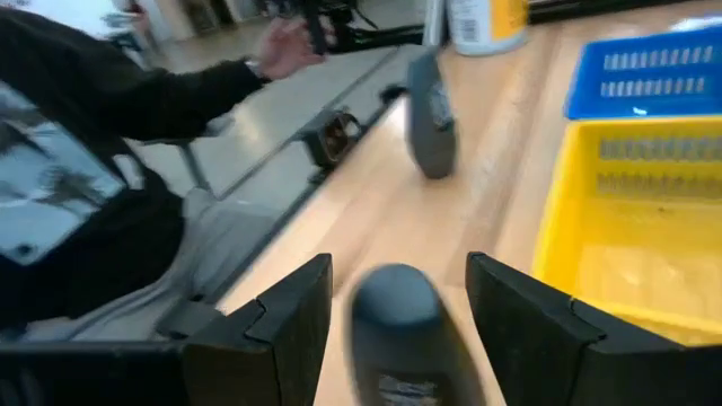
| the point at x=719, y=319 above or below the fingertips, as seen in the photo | below |
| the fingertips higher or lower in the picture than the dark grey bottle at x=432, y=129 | lower |
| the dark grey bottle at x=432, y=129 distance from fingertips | 21 cm |
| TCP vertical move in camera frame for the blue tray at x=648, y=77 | up |
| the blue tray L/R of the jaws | right |
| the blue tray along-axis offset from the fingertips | 25 cm |
